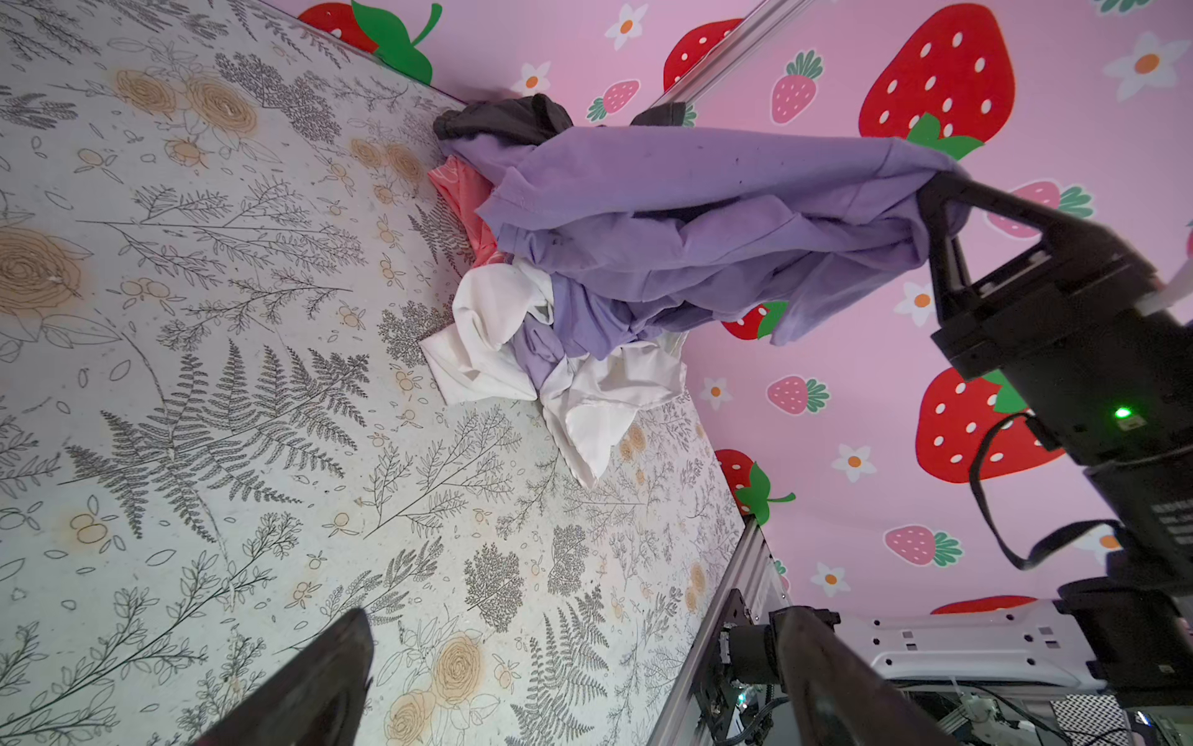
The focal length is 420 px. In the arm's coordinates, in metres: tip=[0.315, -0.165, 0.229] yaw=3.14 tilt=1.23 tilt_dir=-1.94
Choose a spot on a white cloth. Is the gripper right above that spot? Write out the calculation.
White cloth: at (594, 395)
Where the gripper would land: (277, 674)
Error right in the image ≈ 0.206 m
Error up in the image ≈ 0.241 m
Image right, in the arm's axes = (cos(yaw), sin(yaw)) = (cos(3.14), sin(3.14)) = (-1.000, 0.002)
Image up, in the arm's axes = (-sin(yaw), cos(yaw)) = (-0.002, -1.000)
Move = error right × image right + error up × image up = 0.206 × (-1.000, 0.002) + 0.241 × (-0.002, -1.000) = (-0.206, -0.241) m
Goal = tip + move = (0.315, -0.165) + (-0.206, -0.241) = (0.109, -0.406) m
Length of the move = √((-0.206)² + (-0.241)²) = 0.317 m
Lined up (within 0.02 m)? 0.317 ≥ 0.02, so no
